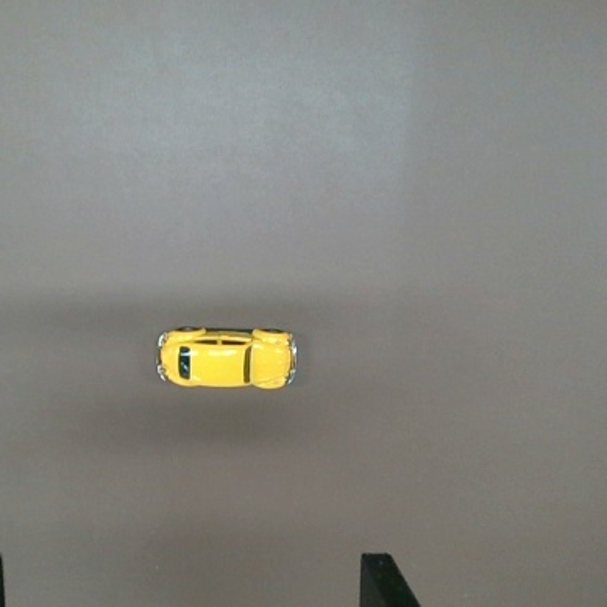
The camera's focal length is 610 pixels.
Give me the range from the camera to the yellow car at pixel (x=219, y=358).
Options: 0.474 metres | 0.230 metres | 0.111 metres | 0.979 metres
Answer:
0.474 metres
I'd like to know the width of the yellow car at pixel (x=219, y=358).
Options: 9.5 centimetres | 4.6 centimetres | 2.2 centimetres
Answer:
4.6 centimetres
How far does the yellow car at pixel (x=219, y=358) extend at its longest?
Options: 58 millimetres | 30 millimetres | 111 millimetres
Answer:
111 millimetres
